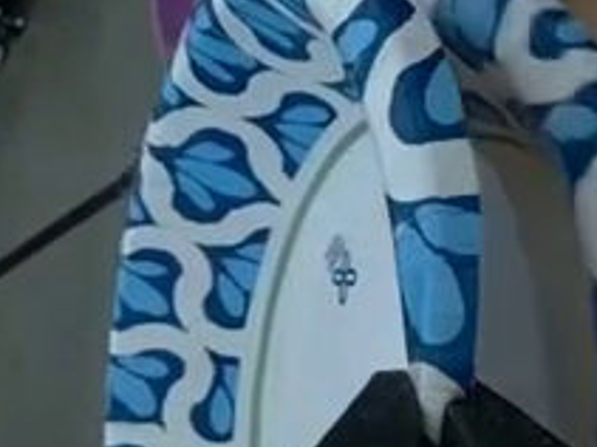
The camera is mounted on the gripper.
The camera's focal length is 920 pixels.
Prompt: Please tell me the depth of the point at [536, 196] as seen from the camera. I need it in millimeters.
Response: 132

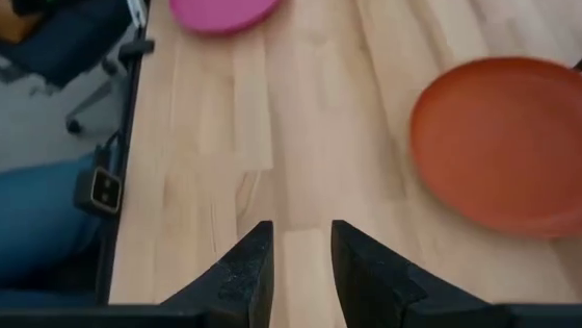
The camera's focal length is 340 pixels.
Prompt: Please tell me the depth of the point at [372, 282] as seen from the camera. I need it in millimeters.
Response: 73

